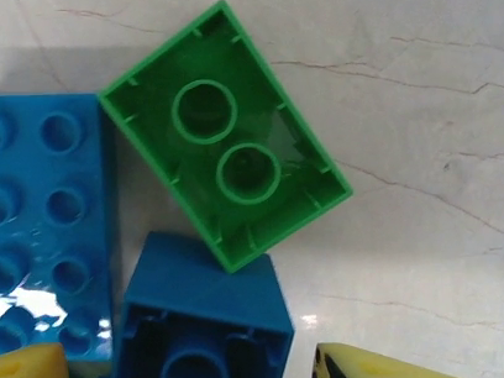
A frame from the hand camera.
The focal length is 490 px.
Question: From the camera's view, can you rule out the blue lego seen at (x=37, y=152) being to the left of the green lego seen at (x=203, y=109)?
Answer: No

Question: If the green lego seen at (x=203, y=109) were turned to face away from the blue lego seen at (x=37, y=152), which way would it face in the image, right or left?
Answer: Right

